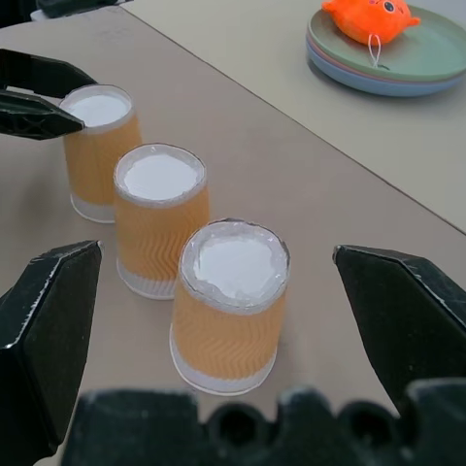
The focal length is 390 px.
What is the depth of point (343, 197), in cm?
33.0
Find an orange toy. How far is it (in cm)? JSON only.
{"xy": [376, 21], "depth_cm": 44.3}
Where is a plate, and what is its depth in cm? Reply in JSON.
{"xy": [434, 50], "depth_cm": 46.0}
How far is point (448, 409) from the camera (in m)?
0.05
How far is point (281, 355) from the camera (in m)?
0.24
